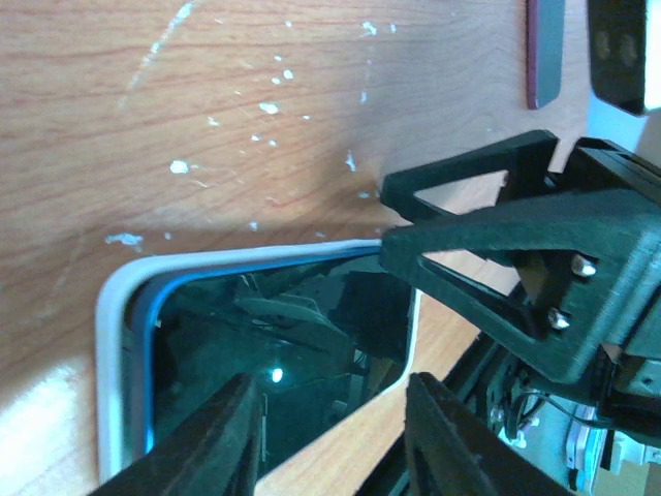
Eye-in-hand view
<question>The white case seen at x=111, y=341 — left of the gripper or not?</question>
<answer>Yep.</answer>
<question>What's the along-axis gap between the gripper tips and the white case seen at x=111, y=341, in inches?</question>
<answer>0.6 inches.</answer>
